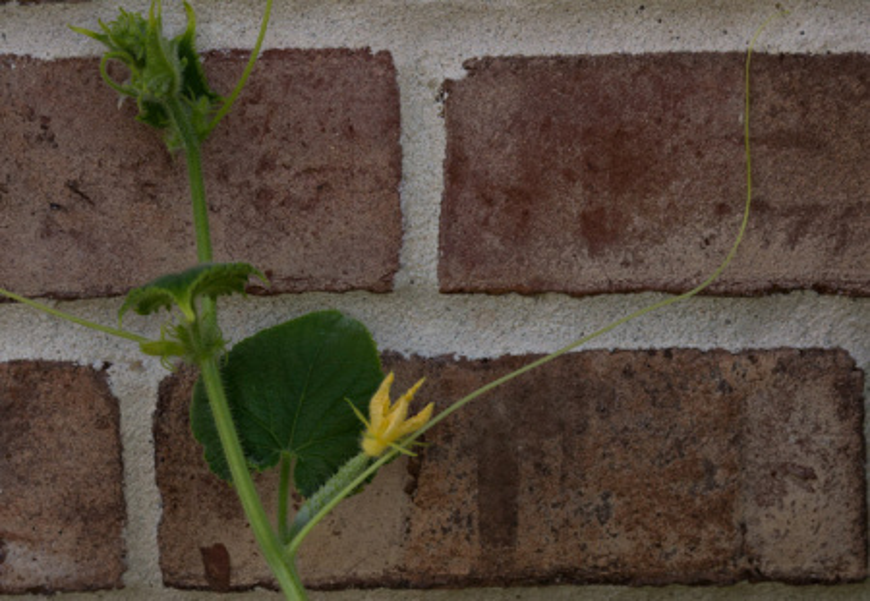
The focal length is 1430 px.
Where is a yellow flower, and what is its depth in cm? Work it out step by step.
Position in the image: (391, 418)
Edges: (366, 453), (422, 379)
Size in pixels = sqrt((422 - 366)^2 + (453 - 379)^2) = 93 px
Actual size ≈ 2.4 cm
Distance from the camera = focal length * actual size / size in pixels = 1430 * 2.4 / 93 = 36.9 cm
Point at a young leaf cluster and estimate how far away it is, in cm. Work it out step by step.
Position in the image: (188, 300)
Edges: (142, 348), (246, 263)
Size in pixels = sqrt((246 - 142)^2 + (348 - 263)^2) = 134 px
Actual size ≈ 3.4 cm
Distance from the camera = focal length * actual size / size in pixels = 1430 * 3.4 / 134 = 36.3 cm
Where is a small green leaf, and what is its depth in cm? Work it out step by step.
Position in the image: (294, 397)
Edges: (211, 468), (370, 335)
Size in pixels = sqrt((370 - 211)^2 + (468 - 335)^2) = 207 px
Actual size ≈ 5.8 cm
Distance from the camera = focal length * actual size / size in pixels = 1430 * 5.8 / 207 = 40.1 cm
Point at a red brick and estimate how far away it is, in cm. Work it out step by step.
Position in the image: (573, 478)
Edges: (161, 524), (863, 455)
Size in pixels = sqrt((863 - 161)^2 + (524 - 455)^2) = 705 px
Actual size ≈ 20.6 cm
Distance from the camera = focal length * actual size / size in pixels = 1430 * 20.6 / 705 = 41.8 cm
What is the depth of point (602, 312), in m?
0.414
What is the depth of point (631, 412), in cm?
41.7
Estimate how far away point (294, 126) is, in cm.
41.1
